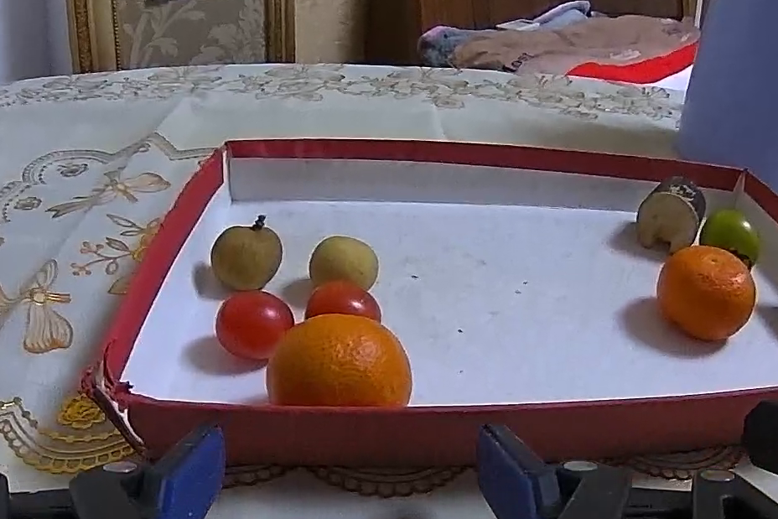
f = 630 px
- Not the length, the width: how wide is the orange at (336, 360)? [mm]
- Approx. 27 mm
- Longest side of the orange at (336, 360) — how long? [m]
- Approx. 0.040 m
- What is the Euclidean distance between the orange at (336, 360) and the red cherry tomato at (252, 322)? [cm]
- Approx. 5.9 cm
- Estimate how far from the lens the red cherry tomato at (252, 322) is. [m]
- Approx. 0.221 m
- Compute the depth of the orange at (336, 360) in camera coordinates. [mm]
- Approx. 171 mm
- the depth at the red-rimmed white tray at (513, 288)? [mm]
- Approx. 272 mm
